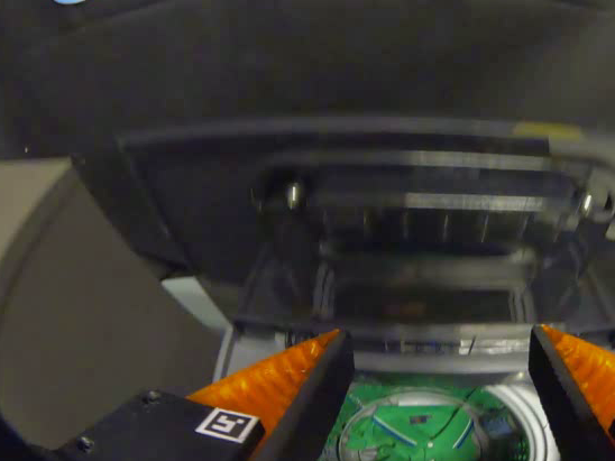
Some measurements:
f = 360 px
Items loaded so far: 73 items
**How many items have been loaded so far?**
73 items

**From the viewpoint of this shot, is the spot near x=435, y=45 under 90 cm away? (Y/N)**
Y.

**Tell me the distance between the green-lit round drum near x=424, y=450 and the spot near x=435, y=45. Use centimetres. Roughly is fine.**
Approx. 90 cm.

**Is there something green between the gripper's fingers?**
Yes, there is a green area with a round rim between the fingers.

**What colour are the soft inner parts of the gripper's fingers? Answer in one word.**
Orange

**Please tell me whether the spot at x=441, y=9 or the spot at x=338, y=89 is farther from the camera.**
The spot at x=338, y=89.

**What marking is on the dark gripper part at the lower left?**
A black-and-white square marker

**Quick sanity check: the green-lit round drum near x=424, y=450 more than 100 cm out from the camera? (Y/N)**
N.

